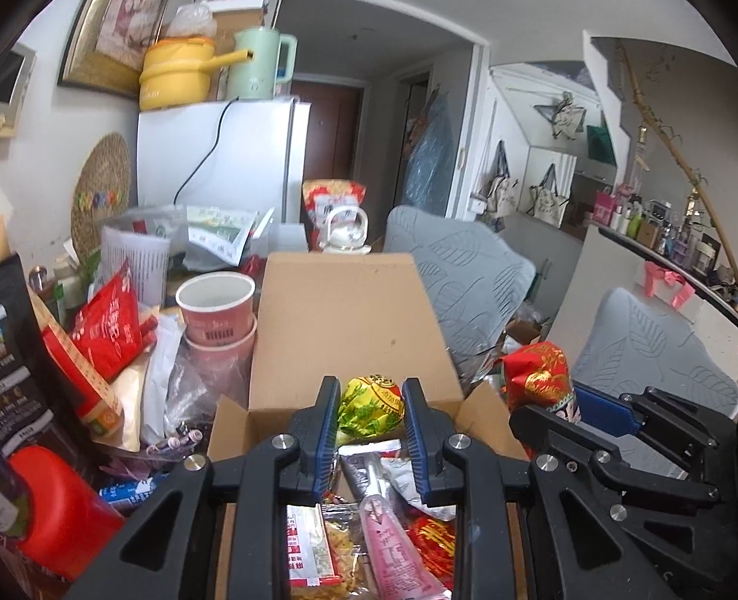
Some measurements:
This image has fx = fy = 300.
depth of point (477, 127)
1.511 m
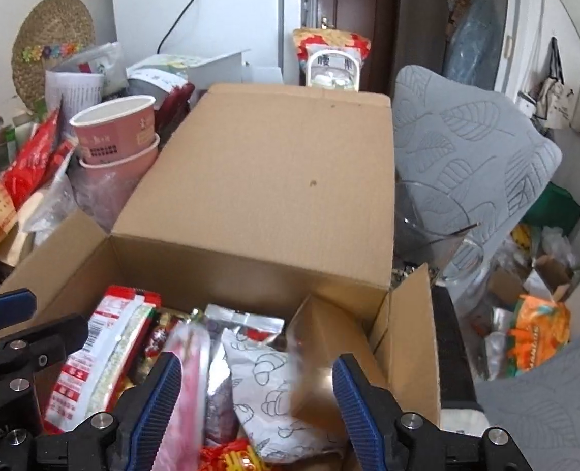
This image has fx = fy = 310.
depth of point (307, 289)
0.224 m
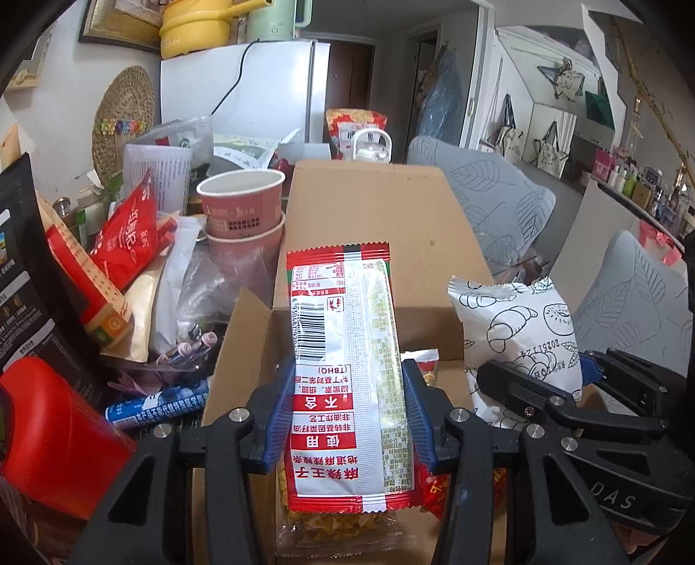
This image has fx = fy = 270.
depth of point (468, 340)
0.125 m
